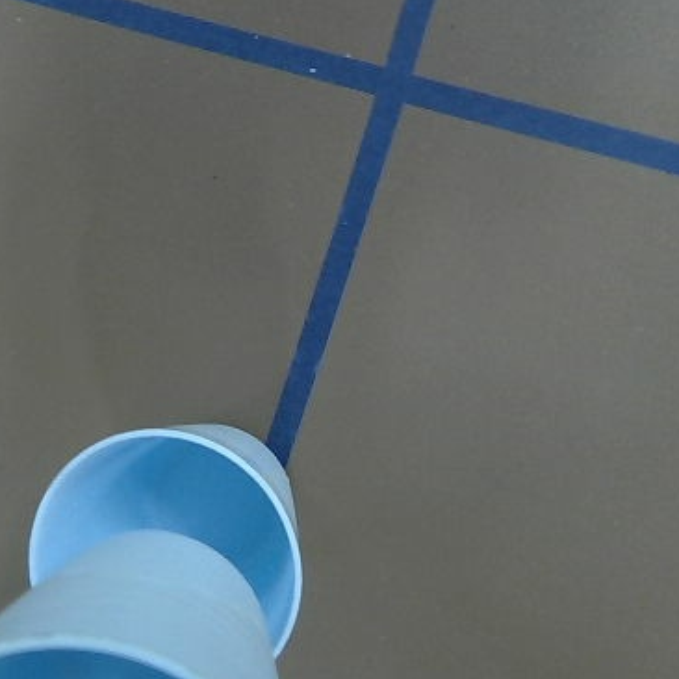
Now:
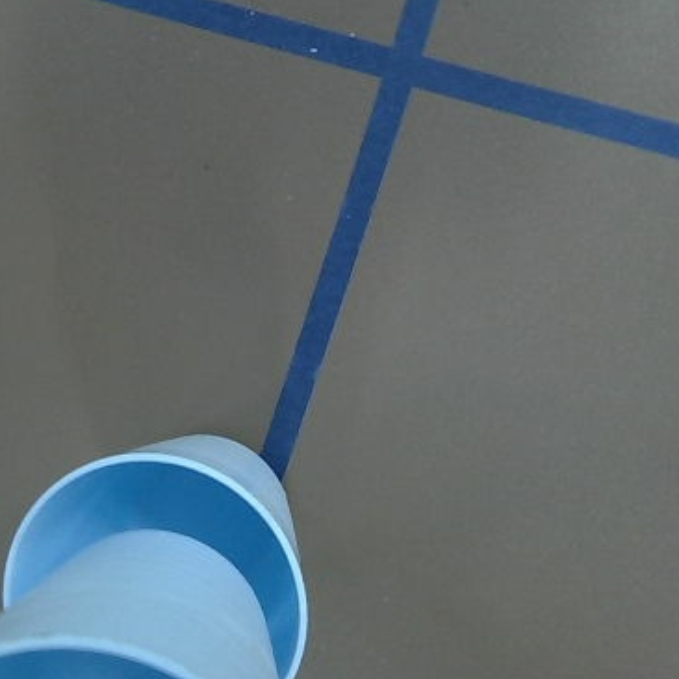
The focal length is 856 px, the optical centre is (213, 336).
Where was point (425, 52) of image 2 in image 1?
[415, 71]
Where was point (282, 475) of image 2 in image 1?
[285, 462]
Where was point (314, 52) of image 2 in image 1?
[313, 72]
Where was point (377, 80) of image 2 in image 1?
[371, 97]
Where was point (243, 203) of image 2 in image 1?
[249, 210]
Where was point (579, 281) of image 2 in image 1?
[560, 281]
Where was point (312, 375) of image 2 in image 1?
[312, 369]
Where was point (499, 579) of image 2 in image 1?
[488, 560]
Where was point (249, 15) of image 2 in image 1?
[254, 39]
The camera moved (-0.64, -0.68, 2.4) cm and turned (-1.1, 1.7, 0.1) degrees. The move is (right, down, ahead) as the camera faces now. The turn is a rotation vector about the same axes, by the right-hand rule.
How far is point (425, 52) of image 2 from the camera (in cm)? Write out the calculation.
Same point in image 1: (415, 71)
Lens distortion: small
Corrected for the turn = (415, 71) rotated by (1.1, -1.7, -0.1) degrees = (389, 54)
Parallax in x = 389 - 425 = -36 px
Pixels from centre = 389 - 213 = 176 px
Depth = (focal length · move right - pixels from centre · move ahead) / parallax = (856 · (-0.64) - 176 · 2.4) / (-36) = (-547.84 - 422.4) / (-36) = -970.24 / (-36) = 27.0 cm
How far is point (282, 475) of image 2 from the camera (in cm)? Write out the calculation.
Same point in image 1: (285, 462)
Lens distortion: small
Corrected for the turn = (285, 462) rotated by (1.1, -1.7, -0.1) degrees = (260, 445)
Parallax in y = 445 - 475 = -30 px
Pixels from centre = 445 - 336 = 109 px
Depth = (focal length · move down - pixels from centre · move ahead) / parallax = (856 · (-0.68) - 109 · 2.4) / (-30) = (-582.08 - 261.6) / (-30) = -843.68 / (-30) = 28.1 cm
